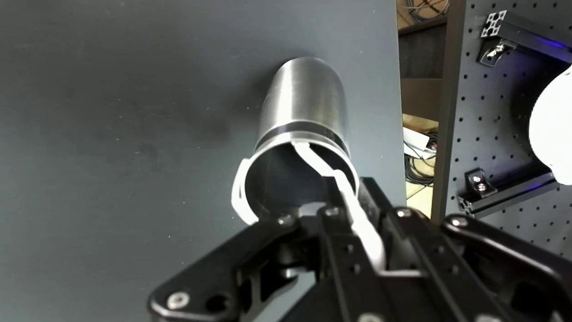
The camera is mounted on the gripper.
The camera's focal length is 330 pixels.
how far apart the spot at pixel [50, 209] and the grey pegboard at [501, 110]
Roughly is fine. Don't use digits.
Answer:
sixty-four centimetres
camera to the spot at pixel [48, 19] distance pls
Roughly is fine. Don't use digits.
Answer:
thirty-nine centimetres
From where the camera stands, is the spot at pixel [115, 72] or the grey pegboard at [501, 110] closer?
Answer:
the spot at pixel [115, 72]
I want to know how far the spot at pixel [212, 181] is from the camera. Roughly is fine. Don't use digits.
Answer:
forty-six centimetres
Could you estimate how far the spot at pixel [50, 209] is from the camera? Roughly is fine. Don't use digits.
Answer:
forty-five centimetres
Say the depth of the spot at pixel [44, 228]. Roughly is fine. Don't use digits.
Answer:
forty-six centimetres
What distance is there between the spot at pixel [212, 181] and the spot at pixel [82, 168]? Roughly is fine. Don't use digits.
Answer:
seventeen centimetres
Estimate the distance that separates the spot at pixel [44, 228] and the spot at pixel [334, 196]. Roughly is fine. Don't use digits.
Answer:
forty-seven centimetres
